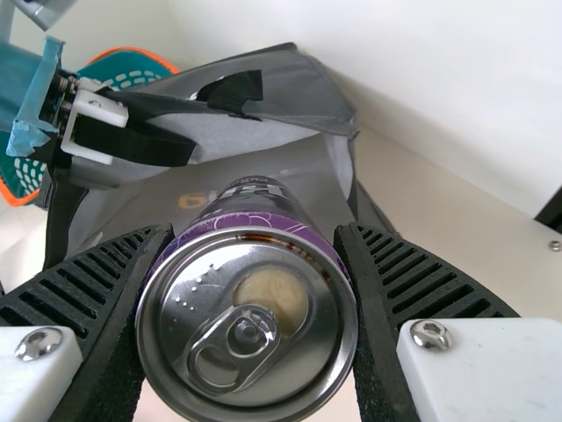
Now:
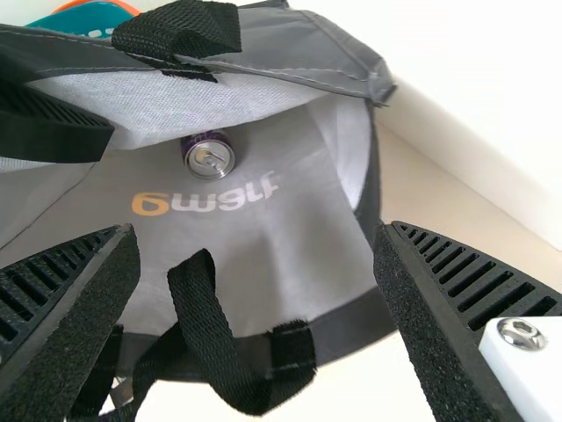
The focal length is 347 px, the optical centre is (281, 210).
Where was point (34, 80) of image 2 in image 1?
[151, 118]
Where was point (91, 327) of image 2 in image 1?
on the gripper
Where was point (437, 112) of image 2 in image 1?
[410, 113]
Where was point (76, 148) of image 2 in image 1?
[178, 156]
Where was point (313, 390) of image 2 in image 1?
hidden
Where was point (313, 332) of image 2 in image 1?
hidden
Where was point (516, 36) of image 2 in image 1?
[453, 56]
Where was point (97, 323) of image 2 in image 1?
on the gripper
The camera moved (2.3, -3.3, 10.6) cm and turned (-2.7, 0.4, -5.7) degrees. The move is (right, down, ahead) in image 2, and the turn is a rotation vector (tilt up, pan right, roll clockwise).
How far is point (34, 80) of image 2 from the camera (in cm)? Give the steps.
Same point in image 1: (151, 118)
Lens distortion: small
Without the rotation = (151, 118) rotated by (2.7, -0.4, 5.7) degrees = (157, 87)
Disparity in x = 157 - 34 = 123 px
Pixels from centre = 157 - 281 = -124 px
Depth = (focal length * move right - pixels from centre * move ahead) / disparity = (347 * 2.3 - (-124) * 10.6) / 123 = (798.1 - (-1314.4)) / 123 = 2112.5 / 123 = 17.2 cm
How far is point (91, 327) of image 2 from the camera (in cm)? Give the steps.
Same point in image 1: it moves with the camera, so can't triangulate
Depth by eye: about 8.4 cm
